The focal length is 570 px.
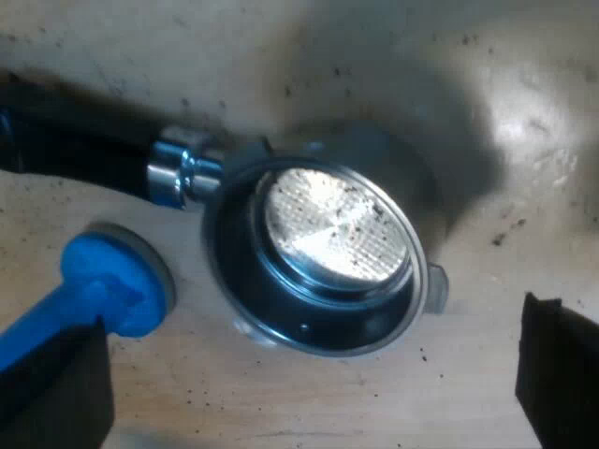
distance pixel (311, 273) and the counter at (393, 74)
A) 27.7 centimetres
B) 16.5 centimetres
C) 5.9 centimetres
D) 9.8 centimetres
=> C
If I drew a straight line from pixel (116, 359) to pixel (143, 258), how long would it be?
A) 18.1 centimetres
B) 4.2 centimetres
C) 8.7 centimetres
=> C
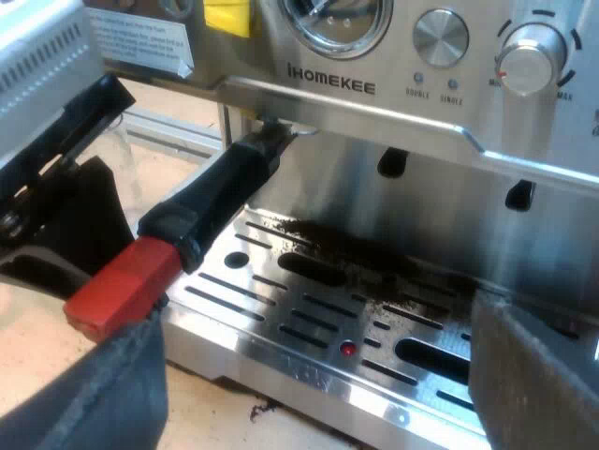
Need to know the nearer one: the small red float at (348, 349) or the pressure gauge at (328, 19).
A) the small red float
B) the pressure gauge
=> B
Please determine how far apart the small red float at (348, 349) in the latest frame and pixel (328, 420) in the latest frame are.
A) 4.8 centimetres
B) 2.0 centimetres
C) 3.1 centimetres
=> A
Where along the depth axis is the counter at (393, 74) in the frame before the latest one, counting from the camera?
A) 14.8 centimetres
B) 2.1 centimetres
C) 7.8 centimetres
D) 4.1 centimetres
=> A
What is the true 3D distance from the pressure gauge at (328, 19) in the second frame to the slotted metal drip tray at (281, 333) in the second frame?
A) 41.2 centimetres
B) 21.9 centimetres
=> B
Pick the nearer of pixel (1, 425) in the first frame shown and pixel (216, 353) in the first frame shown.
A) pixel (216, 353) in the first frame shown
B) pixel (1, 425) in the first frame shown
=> B
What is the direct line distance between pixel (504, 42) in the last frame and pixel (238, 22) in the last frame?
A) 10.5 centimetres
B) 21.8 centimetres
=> A
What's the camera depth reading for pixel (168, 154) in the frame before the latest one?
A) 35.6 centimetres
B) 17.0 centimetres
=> B
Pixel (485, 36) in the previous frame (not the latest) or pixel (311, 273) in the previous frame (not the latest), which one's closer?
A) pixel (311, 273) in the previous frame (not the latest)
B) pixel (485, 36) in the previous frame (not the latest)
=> B
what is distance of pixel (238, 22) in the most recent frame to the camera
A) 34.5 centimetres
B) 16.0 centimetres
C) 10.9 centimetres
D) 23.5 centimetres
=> D
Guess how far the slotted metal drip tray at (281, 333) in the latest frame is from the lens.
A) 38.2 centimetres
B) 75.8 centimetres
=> A
